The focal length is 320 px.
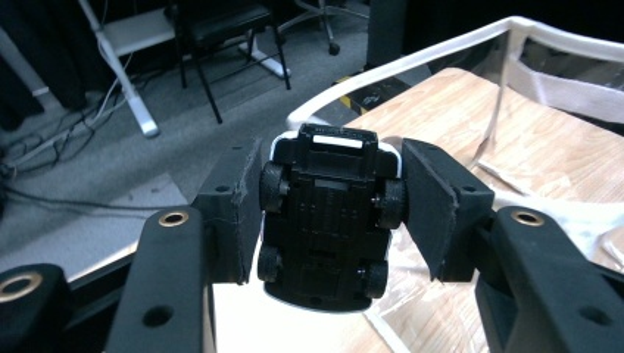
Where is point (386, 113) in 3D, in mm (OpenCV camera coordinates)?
(119, -97, 500)

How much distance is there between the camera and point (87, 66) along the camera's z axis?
1.617 m

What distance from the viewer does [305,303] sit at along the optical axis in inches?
4.52

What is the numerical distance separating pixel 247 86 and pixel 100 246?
104.3 cm

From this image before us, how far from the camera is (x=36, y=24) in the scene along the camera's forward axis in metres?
1.381

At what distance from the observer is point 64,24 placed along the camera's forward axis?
4.779 ft

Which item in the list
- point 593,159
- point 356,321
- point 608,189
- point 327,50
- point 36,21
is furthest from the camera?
point 327,50

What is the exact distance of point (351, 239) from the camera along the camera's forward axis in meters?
0.106

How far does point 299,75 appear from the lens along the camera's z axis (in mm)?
1775

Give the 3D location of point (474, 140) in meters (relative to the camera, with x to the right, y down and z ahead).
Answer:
(0.234, -0.050, 0.452)

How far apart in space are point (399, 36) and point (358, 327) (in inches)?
53.89

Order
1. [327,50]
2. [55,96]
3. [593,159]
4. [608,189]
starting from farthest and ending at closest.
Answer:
[327,50] > [55,96] > [593,159] > [608,189]

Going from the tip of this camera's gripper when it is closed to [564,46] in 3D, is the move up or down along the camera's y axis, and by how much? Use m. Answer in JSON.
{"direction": "up", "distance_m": 0.094}

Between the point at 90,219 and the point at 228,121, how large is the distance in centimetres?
70.1

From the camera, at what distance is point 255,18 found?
4.474 ft

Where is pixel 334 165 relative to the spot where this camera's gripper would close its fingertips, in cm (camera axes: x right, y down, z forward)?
(-0.3, -1.0, -0.9)

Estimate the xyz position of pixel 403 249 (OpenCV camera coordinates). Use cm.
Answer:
(9.9, 7.8, 33.6)

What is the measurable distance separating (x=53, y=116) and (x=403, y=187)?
205.1 cm

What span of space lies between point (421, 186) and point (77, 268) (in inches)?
50.31

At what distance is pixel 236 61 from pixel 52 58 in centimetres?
88.9

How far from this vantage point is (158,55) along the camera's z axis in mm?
1828

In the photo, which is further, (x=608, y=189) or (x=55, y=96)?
(x=55, y=96)

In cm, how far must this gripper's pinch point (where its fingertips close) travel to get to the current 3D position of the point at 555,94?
22.5

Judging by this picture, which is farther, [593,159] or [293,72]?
[293,72]

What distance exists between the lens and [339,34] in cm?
209.1

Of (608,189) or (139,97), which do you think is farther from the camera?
(139,97)

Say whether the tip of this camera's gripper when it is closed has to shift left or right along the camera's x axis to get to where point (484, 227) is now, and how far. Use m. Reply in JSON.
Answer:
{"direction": "right", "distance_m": 0.032}
